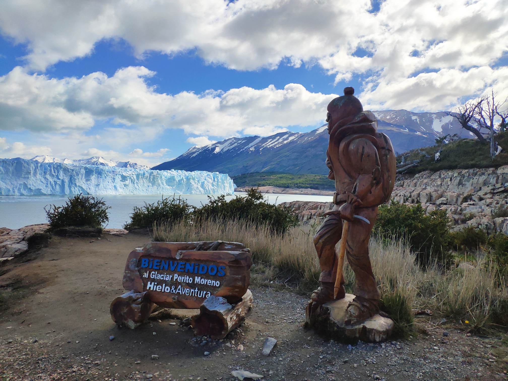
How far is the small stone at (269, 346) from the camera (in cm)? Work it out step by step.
Endpoints: (272, 337), (262, 354)
Actual span ≈ 21.4 cm
Span in the image = √((272 − 262)² + (354 − 337)²) = 20 px
Focal length ≈ 290 px
Depth = focal length × actual span ÷ span in the image = 290 × 21.4 ÷ 20 = 310.3 cm
